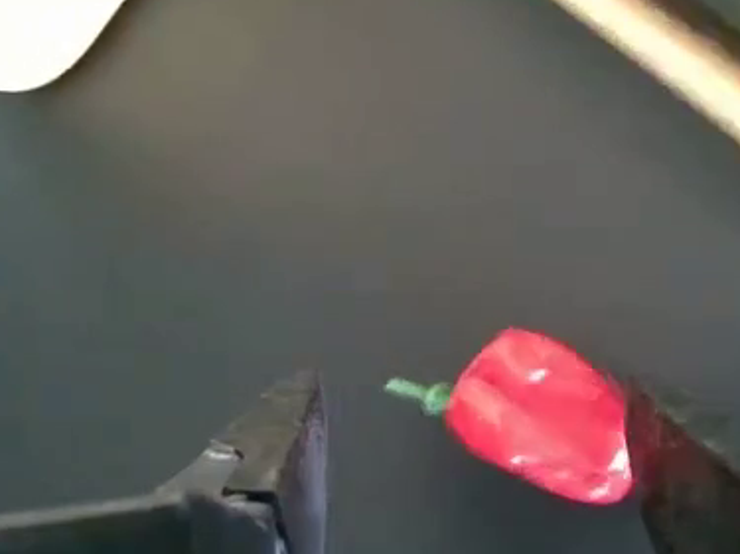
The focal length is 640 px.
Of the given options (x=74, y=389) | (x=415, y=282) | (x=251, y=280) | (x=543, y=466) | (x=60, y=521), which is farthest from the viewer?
(x=74, y=389)

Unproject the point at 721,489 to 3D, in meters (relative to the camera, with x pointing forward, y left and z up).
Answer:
(0.065, -0.039, -0.023)

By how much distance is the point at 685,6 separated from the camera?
122 mm

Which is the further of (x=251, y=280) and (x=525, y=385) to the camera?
(x=251, y=280)

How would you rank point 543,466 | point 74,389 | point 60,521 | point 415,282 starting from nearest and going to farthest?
1. point 60,521
2. point 543,466
3. point 415,282
4. point 74,389

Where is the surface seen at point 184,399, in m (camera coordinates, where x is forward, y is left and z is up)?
(0.171, 0.047, -0.032)

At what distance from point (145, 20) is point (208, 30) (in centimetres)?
2.5

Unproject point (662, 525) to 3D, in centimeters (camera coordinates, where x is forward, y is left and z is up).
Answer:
(8.2, -4.0, -3.4)

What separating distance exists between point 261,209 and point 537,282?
0.245 ft

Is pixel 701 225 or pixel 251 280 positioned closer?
pixel 701 225

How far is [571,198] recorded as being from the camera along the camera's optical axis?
12.9 centimetres

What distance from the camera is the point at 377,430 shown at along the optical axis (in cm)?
14.4

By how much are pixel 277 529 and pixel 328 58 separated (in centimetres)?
12.8

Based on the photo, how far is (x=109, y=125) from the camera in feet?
0.652

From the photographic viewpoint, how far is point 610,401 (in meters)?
0.106

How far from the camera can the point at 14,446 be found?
0.655 feet

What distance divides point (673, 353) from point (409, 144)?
0.244 feet

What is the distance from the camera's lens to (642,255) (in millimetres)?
121

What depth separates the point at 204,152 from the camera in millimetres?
179

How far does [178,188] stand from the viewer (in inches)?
7.18

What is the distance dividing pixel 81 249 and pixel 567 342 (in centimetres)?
14.4

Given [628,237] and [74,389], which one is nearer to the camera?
[628,237]

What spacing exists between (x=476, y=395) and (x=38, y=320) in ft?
0.483
